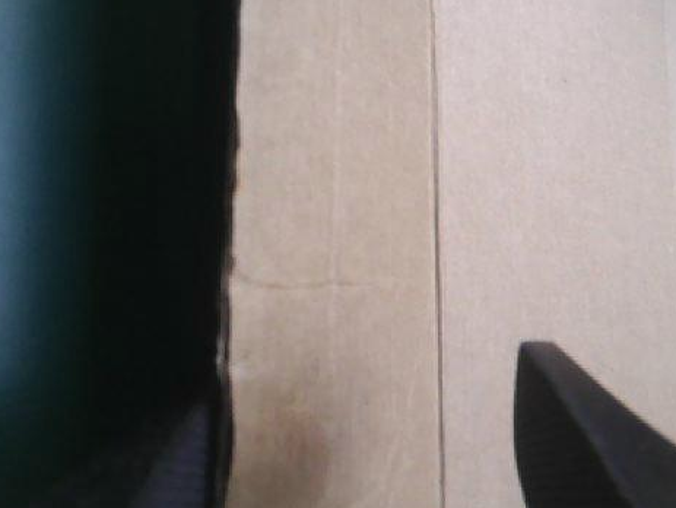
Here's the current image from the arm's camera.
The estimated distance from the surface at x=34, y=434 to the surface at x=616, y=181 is 227 millimeters.
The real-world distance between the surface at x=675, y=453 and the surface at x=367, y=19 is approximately 124 millimeters.
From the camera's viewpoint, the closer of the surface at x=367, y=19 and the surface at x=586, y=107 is the surface at x=367, y=19.
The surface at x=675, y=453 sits 83 millimeters from the camera.
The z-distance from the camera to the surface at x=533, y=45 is 233 millimeters.
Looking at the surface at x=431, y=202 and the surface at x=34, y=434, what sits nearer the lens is the surface at x=34, y=434.
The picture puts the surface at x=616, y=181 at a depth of 273 millimeters.
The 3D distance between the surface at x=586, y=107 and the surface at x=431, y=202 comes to 104 millimeters.
